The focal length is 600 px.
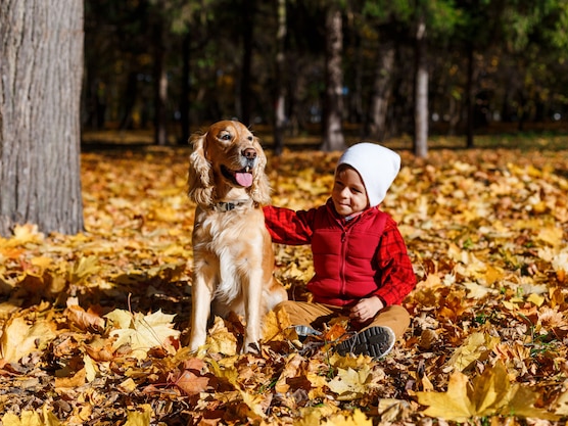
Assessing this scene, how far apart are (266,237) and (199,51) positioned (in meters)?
21.9

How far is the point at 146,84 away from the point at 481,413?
1927 inches

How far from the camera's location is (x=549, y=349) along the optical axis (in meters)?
2.95

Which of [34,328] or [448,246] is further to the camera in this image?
[448,246]

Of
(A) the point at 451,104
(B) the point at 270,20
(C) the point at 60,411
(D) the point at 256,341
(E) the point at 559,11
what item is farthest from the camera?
(A) the point at 451,104

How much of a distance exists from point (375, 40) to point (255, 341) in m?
26.8

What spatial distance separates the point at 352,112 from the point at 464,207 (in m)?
48.0

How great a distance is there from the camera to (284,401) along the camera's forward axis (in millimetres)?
2586

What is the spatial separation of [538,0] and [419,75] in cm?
337

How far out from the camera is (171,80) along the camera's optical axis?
4320 cm

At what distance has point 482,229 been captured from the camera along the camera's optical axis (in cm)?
581

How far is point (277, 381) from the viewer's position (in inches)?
108

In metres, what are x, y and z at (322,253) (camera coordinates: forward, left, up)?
(3.49, -0.22, -0.24)

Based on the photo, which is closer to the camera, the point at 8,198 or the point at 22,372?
the point at 22,372

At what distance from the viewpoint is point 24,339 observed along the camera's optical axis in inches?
129

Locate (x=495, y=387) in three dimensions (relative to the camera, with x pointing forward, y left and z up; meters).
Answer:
(2.27, -0.80, -0.66)

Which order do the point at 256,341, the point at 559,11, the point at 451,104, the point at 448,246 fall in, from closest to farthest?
1. the point at 256,341
2. the point at 448,246
3. the point at 559,11
4. the point at 451,104

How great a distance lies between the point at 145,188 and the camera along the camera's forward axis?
9.82 metres

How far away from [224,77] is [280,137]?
106 feet

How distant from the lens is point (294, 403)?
2.58 metres

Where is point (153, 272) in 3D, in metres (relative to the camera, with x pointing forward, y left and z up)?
(4.88, 1.06, -0.48)

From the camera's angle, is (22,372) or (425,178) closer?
(22,372)

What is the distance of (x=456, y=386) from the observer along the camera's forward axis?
88.8 inches
